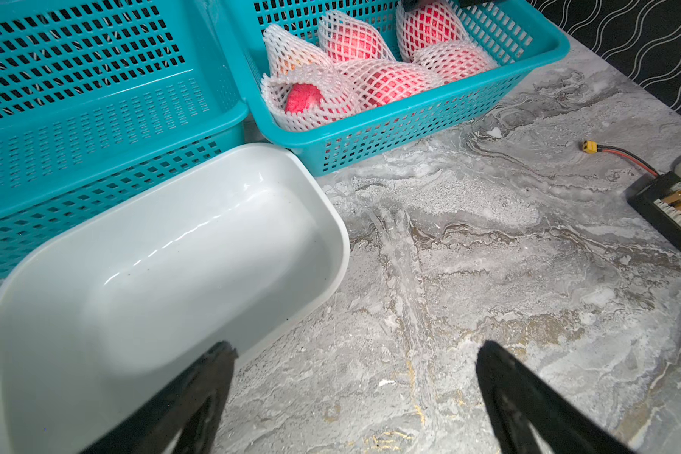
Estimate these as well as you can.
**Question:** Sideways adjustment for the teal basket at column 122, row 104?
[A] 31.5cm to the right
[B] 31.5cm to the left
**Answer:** B

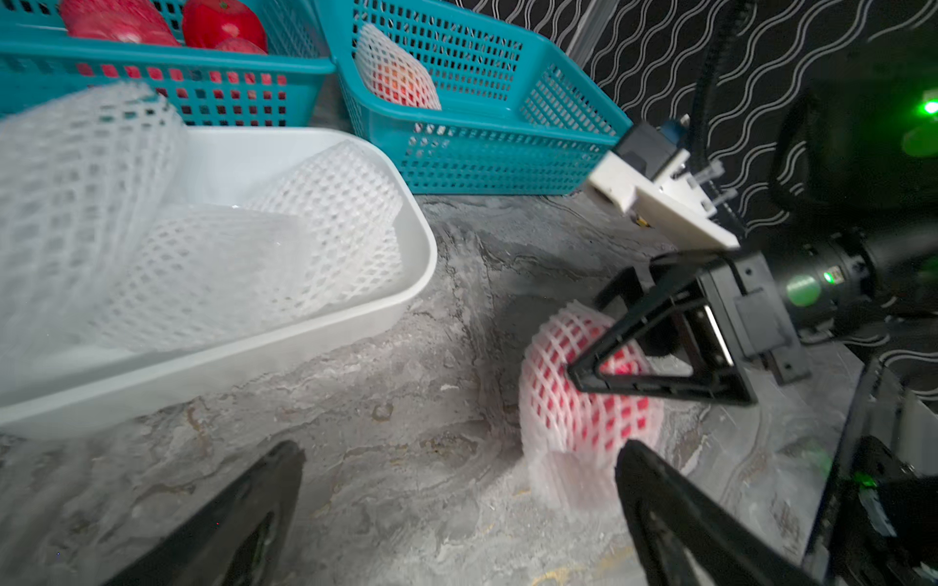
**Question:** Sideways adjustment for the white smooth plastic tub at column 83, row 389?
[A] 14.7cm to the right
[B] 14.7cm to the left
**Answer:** B

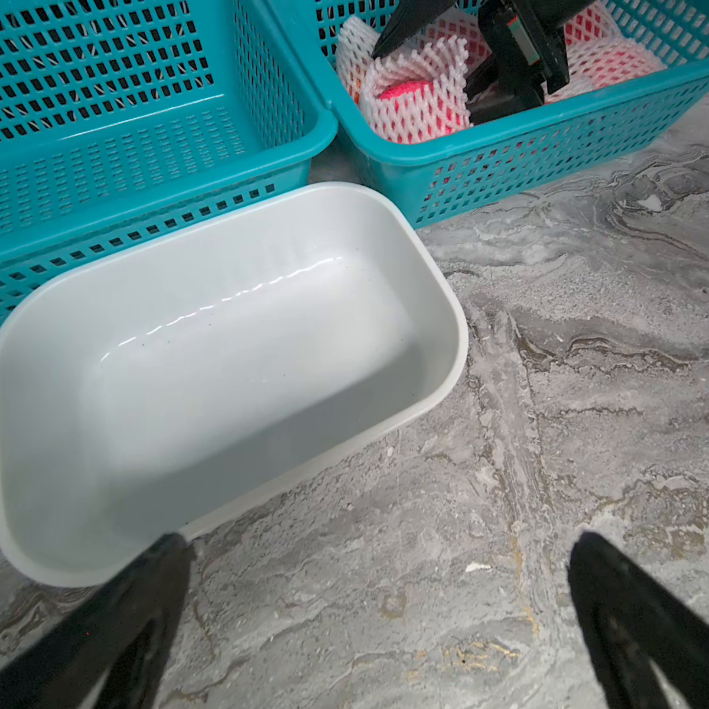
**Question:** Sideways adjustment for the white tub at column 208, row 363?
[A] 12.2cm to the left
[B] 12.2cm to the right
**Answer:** A

